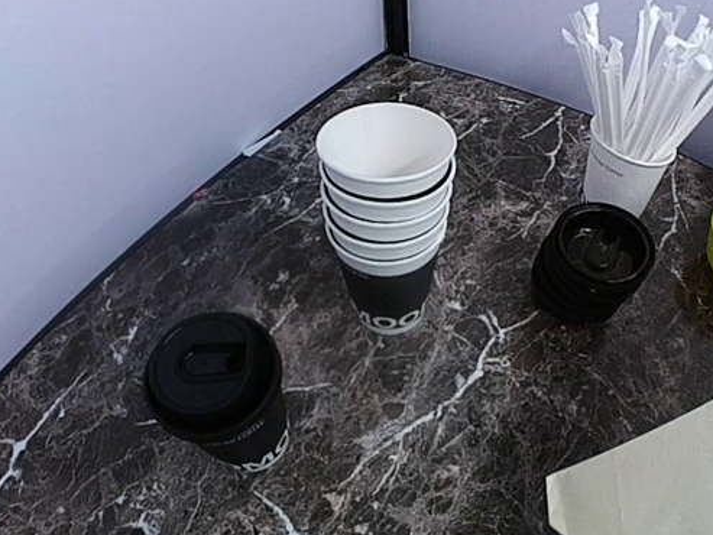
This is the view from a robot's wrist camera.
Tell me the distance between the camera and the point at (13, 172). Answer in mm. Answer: 384mm.
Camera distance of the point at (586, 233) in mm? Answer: 402mm.
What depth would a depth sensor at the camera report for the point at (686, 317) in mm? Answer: 406mm.
